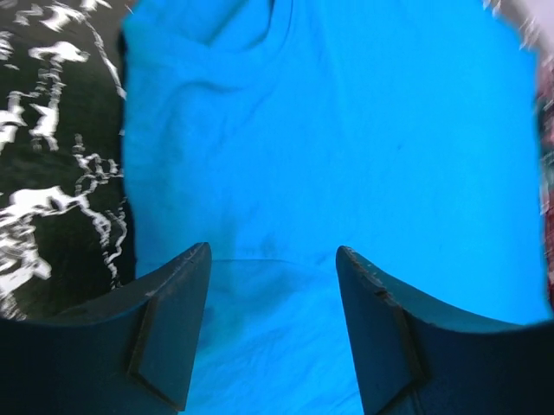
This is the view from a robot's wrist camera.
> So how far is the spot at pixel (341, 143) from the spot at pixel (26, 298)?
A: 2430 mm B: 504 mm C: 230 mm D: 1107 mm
C
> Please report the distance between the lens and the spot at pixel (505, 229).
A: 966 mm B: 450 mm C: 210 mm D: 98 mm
B
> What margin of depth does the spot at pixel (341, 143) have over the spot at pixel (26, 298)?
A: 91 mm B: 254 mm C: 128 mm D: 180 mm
C
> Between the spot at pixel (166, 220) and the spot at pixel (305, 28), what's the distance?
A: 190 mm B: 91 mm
A
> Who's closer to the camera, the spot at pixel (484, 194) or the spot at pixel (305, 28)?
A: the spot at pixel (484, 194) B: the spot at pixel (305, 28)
B
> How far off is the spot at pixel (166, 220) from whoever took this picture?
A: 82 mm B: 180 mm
B
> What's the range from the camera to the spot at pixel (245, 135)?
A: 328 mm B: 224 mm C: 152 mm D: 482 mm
B
